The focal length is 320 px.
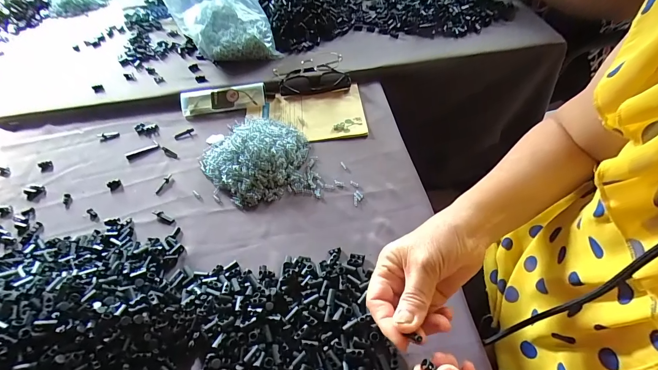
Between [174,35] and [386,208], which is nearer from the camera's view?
[386,208]

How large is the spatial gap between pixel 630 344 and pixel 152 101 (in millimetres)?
754

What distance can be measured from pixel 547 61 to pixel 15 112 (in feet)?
3.561

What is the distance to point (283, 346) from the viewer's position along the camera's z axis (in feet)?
1.110

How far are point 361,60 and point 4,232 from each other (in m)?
0.648

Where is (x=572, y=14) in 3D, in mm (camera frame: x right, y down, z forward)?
(510, -356, 679)

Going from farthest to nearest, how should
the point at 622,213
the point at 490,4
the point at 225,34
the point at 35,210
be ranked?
the point at 490,4
the point at 225,34
the point at 35,210
the point at 622,213

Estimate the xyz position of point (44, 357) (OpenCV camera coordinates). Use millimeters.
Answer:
(-267, 162, 306)

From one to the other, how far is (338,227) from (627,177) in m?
0.297

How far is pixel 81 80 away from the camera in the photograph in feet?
2.289

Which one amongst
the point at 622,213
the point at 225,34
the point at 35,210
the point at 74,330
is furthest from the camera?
the point at 225,34

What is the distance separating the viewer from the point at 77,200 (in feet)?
1.656

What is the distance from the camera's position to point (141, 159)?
55.4 cm

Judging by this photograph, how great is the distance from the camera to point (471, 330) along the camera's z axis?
0.335 m

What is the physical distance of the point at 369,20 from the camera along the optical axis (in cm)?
74.2

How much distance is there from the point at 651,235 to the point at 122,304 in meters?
0.469

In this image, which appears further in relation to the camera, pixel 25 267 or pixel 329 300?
pixel 25 267

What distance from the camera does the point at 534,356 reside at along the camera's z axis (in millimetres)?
358

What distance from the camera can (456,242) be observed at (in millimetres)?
288

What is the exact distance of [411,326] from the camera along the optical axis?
0.850 ft

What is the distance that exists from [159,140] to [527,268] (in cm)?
59.5

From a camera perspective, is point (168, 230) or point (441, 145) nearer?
point (168, 230)

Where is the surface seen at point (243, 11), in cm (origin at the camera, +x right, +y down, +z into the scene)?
(-17.1, -34.7, 65.1)
